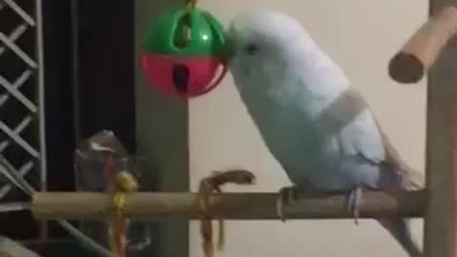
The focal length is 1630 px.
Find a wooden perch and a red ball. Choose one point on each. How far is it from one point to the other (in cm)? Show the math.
Wooden perch: pixel (223, 206), depth ≈ 78.1 cm
Red ball: pixel (183, 73), depth ≈ 76.2 cm
Offset in the image plane ≈ 6.5 cm
Depth offset = 78.1 - 76.2 = 1.9 cm
Straight-line distance = √(offset in the image plane² + depth offset²) = √(6.5² + 1.9²) = 6.8 cm
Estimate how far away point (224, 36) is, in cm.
78.4
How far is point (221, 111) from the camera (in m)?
0.994
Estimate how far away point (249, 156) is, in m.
1.007
